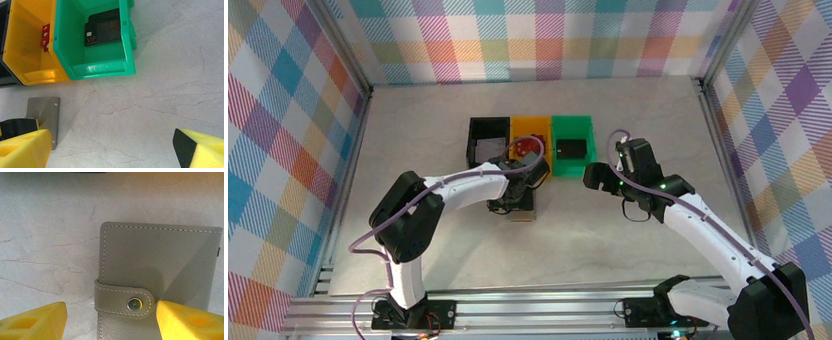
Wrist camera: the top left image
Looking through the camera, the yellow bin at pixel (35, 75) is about 11 in away.
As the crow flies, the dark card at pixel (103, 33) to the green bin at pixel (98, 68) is 4 in.
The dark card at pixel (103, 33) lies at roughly 11 in from the camera.
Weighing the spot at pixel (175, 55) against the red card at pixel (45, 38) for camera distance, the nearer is the spot at pixel (175, 55).
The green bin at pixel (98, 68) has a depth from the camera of 9 in.
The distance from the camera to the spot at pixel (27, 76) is 11 in.
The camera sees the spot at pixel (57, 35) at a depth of 8 in.
